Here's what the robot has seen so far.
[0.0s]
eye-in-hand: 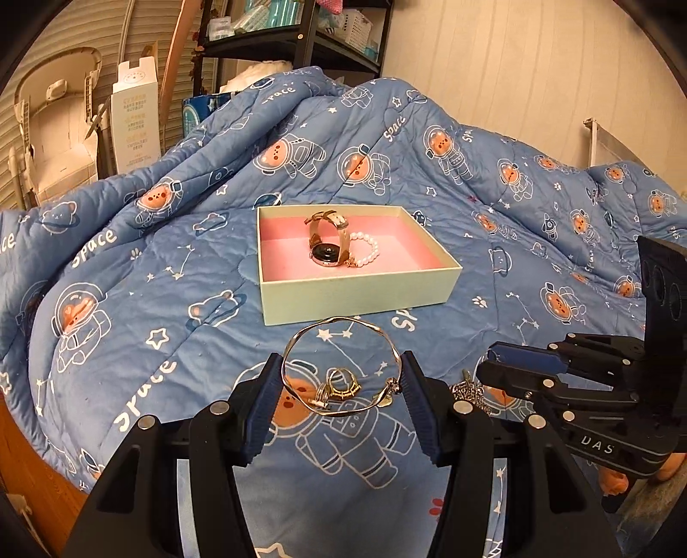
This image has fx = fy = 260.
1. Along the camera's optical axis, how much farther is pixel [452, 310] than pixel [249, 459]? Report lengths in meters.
0.212
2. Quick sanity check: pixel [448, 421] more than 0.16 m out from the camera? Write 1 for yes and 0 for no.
0
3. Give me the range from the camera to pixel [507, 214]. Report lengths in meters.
0.500
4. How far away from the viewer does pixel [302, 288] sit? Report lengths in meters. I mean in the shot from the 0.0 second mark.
0.208
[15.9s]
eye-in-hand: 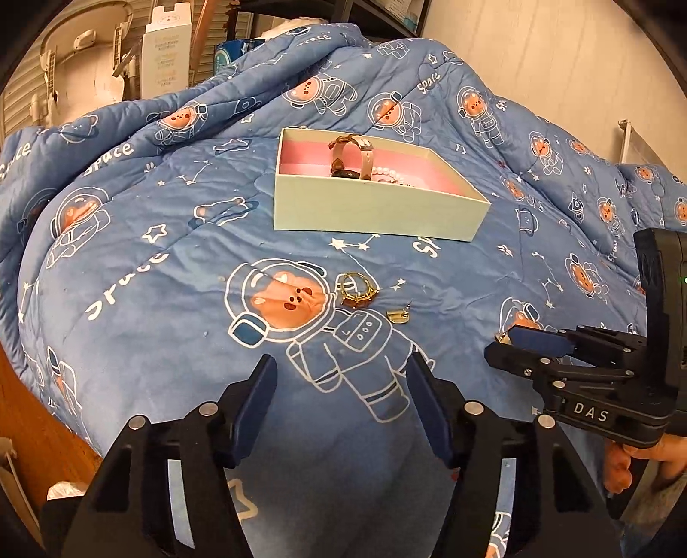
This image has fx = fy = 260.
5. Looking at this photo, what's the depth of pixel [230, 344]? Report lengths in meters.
0.125
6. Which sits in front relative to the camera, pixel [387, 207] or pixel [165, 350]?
pixel [165, 350]
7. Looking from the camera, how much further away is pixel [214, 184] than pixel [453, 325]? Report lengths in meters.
0.058
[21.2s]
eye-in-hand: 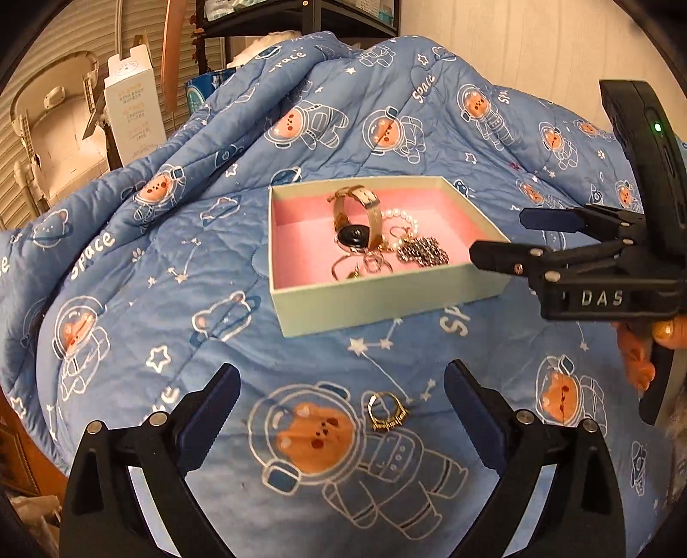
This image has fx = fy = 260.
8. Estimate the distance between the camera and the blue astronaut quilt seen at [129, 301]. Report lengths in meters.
0.185
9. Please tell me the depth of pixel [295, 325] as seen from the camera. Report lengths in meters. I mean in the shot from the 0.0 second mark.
0.229
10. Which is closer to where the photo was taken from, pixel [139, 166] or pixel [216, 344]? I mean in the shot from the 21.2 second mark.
pixel [216, 344]
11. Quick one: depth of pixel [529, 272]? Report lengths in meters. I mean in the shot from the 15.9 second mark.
0.247
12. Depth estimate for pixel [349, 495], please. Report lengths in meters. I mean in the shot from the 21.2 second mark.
0.110
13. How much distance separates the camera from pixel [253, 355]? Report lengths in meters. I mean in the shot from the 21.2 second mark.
0.170
